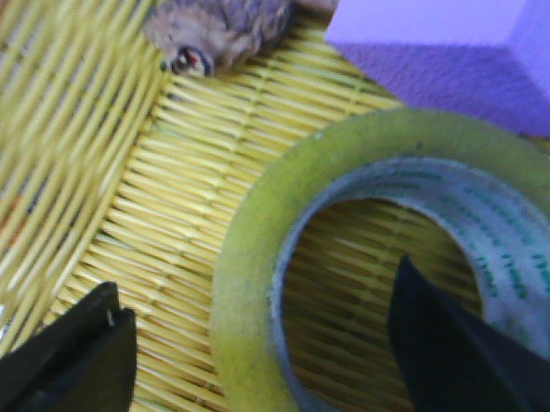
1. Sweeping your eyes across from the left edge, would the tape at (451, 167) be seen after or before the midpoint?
After.
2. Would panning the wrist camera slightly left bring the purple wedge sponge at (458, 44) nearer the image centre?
No.
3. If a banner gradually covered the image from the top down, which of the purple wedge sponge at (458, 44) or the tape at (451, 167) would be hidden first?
The purple wedge sponge.
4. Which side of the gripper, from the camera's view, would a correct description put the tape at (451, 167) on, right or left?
Right.
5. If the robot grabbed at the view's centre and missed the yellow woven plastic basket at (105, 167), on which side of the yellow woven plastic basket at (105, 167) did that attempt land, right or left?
Right.
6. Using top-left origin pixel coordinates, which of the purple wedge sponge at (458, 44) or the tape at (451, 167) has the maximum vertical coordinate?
The tape.
